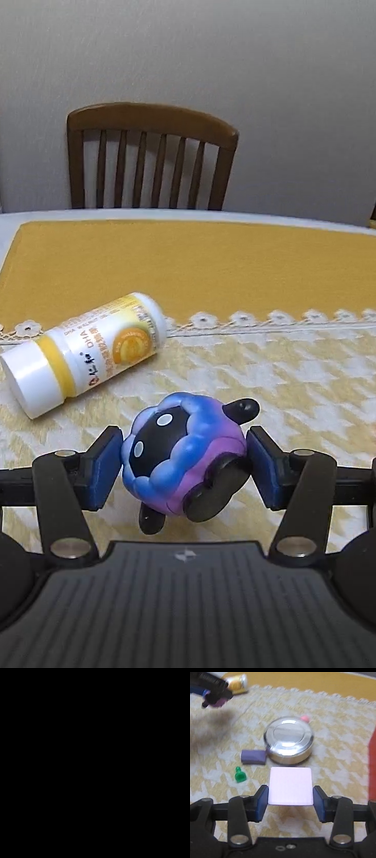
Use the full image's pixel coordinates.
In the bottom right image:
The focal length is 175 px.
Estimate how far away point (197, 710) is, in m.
0.369
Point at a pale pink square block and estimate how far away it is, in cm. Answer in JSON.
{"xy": [291, 785], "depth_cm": 14.6}
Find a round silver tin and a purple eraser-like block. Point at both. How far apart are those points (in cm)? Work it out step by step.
Round silver tin: at (288, 740), depth: about 25.1 cm
Purple eraser-like block: at (254, 756), depth: about 25.7 cm
Gap across the image: about 5.7 cm
Depth gap = 25.7 - 25.1 = 0.6 cm
Straight-line distance = sqrt(gap across the image^2 + depth gap^2) = sqrt(5.7^2 + 0.6^2) = 5.7 cm
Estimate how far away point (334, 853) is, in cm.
5.0
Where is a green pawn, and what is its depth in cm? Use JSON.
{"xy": [239, 775], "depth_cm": 23.5}
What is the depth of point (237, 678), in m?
0.384
